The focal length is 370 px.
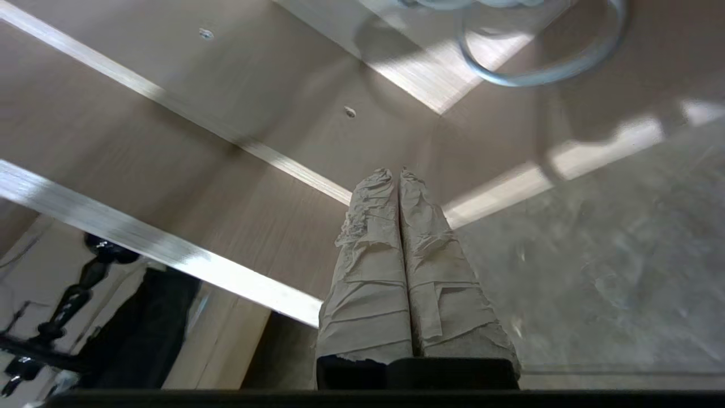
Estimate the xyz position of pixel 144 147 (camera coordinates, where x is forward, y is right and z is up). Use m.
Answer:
(0.209, -0.126, 0.030)

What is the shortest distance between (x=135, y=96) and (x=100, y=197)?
6.5 centimetres

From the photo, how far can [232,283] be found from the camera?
223mm

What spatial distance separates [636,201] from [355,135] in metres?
0.199

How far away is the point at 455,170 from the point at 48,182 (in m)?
0.235

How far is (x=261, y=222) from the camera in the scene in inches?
8.96

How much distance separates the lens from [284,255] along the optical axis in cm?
22.7

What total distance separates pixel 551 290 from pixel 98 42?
1.107 feet

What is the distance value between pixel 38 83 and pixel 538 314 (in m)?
0.345

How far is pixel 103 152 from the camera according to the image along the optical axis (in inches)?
7.80

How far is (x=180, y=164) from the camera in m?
0.216

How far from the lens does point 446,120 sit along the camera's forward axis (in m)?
0.303

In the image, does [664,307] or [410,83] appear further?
[410,83]

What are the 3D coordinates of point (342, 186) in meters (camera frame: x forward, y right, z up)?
(0.255, -0.015, 0.010)

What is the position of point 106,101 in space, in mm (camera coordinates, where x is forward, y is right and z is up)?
(208, -147, 56)

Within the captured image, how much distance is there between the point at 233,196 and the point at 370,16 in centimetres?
16.7

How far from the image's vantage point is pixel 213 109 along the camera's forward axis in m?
0.230

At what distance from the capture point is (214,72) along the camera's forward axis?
23.8cm

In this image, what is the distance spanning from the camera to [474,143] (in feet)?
0.821

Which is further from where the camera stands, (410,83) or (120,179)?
(410,83)

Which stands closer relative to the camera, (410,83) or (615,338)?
(615,338)
